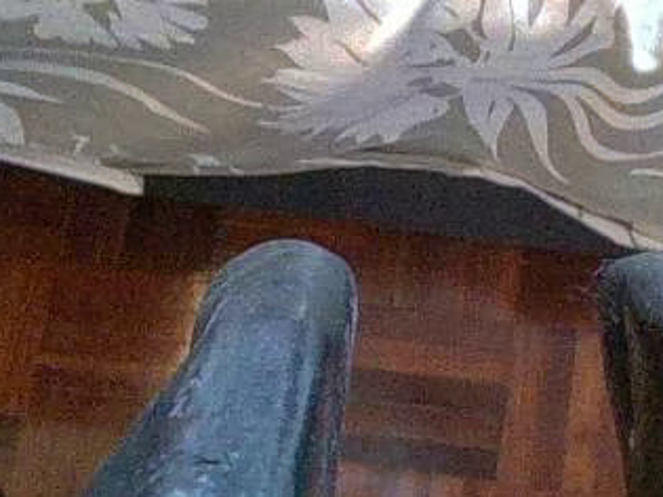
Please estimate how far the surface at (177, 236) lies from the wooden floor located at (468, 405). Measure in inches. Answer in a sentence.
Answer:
The straight-line distance between the surface at (177, 236) and the wooden floor located at (468, 405) is 11.1 inches.
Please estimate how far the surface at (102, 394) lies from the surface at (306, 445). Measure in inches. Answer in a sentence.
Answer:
The straight-line distance between the surface at (102, 394) and the surface at (306, 445) is 27.5 inches.
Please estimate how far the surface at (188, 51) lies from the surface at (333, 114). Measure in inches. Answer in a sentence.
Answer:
The straight-line distance between the surface at (188, 51) and the surface at (333, 114) is 2.7 inches.
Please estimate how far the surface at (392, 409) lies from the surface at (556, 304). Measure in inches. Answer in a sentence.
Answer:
The straight-line distance between the surface at (392, 409) and the surface at (556, 304) is 6.4 inches.
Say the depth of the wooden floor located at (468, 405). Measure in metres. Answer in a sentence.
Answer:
The wooden floor located at (468, 405) has a depth from the camera of 0.698 metres.
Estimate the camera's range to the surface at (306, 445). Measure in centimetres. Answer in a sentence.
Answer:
Relative to the camera, the surface at (306, 445) sits at a depth of 6.4 centimetres.
